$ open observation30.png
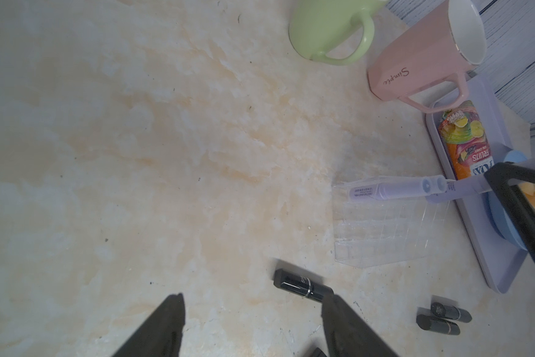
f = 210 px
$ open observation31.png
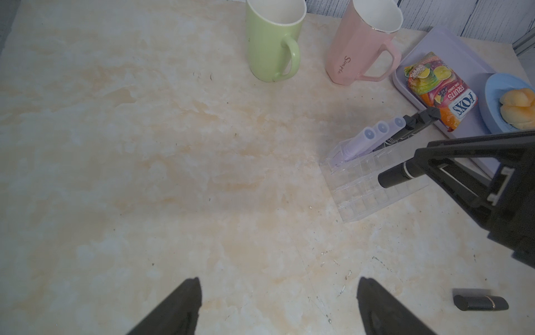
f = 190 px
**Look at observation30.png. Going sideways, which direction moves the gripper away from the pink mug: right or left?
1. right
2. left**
2. left

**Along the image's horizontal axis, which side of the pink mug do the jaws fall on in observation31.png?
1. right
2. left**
2. left

